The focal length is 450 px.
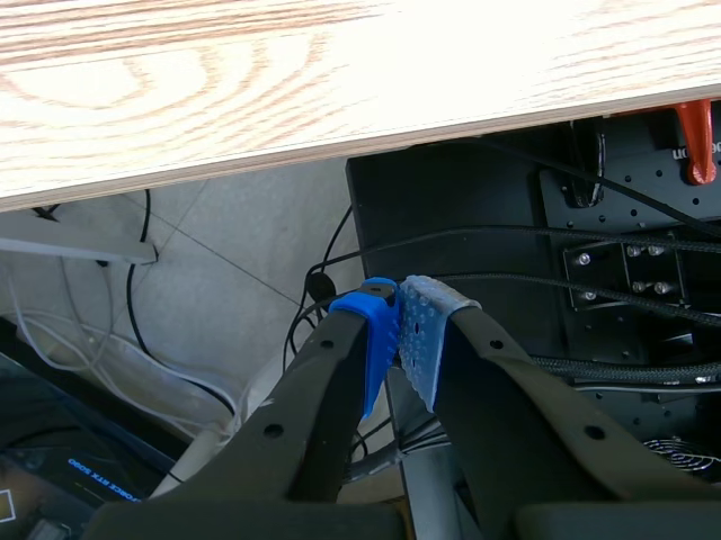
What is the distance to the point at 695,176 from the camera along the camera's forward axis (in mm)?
386

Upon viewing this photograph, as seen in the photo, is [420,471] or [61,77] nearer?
[61,77]

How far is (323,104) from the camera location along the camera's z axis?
0.135 m

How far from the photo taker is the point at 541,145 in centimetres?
38.2

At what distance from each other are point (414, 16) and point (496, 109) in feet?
0.128

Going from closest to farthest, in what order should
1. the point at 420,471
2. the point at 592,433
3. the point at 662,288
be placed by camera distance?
the point at 592,433 < the point at 662,288 < the point at 420,471

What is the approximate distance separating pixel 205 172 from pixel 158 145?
1.5cm

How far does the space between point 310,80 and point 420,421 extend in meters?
0.314

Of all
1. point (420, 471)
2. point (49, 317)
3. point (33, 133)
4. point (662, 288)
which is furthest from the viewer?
point (49, 317)

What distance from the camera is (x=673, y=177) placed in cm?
38.9

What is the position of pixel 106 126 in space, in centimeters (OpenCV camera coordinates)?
(-7.5, -4.5, 12.8)

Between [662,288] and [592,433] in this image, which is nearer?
[592,433]

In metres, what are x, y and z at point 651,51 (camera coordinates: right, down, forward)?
(0.097, -0.077, 0.147)

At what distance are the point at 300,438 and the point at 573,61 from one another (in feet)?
0.481

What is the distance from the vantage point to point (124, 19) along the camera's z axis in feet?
0.423

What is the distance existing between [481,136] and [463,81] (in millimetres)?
258

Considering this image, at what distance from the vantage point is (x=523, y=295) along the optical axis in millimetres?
387

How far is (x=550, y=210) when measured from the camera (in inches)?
14.93

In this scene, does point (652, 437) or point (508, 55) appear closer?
point (508, 55)

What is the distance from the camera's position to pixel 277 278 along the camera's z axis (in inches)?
33.96

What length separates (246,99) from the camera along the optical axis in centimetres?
13.3

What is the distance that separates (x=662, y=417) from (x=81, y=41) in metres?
0.478

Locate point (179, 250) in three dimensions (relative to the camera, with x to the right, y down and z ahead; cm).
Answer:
(-35.1, -5.5, 84.4)
